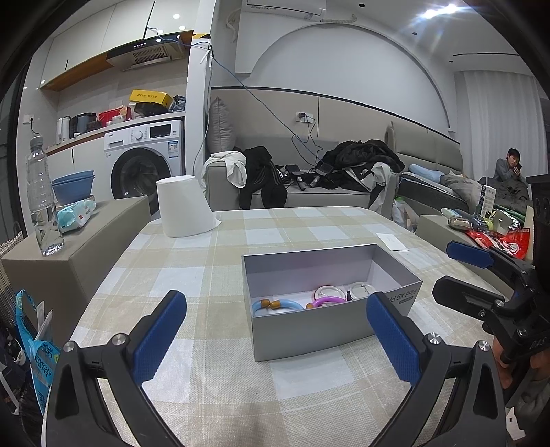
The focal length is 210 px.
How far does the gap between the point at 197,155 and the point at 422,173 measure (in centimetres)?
214.2

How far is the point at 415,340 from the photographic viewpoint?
2.39 inches

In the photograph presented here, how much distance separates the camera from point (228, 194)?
1.164m

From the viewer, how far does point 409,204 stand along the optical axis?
1.830 m

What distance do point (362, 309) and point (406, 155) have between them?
247.8 cm

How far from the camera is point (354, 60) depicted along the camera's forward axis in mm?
1577

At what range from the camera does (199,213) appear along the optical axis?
43.5 cm

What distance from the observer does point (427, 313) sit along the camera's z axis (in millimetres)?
217

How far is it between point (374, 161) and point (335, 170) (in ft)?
1.007

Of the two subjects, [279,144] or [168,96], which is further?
[279,144]

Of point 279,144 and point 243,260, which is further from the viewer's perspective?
point 279,144

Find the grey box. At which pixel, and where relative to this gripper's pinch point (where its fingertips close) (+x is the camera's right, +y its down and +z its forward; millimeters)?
(311, 329), offset (31, 44, 31)

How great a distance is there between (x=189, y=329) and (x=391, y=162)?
1643 millimetres

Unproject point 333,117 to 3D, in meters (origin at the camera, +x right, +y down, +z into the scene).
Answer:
(0.571, -1.152, 1.794)

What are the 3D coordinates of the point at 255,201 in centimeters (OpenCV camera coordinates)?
(-11.0, -19.2, 121.3)

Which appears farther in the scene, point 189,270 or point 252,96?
point 252,96

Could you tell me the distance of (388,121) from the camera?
1897 mm

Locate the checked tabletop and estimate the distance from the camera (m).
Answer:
[309, 227], 0.490 m

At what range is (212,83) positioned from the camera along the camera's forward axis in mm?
1445
